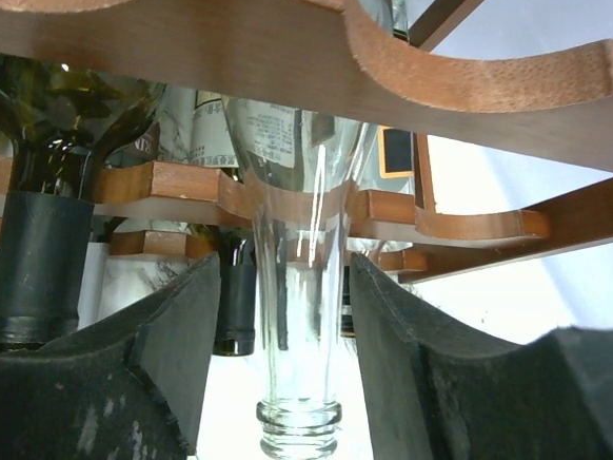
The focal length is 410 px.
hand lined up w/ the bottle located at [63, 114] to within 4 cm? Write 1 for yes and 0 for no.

0

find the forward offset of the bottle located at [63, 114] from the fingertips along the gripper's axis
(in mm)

about 35 mm

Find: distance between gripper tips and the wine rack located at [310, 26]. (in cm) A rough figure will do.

about 9 cm

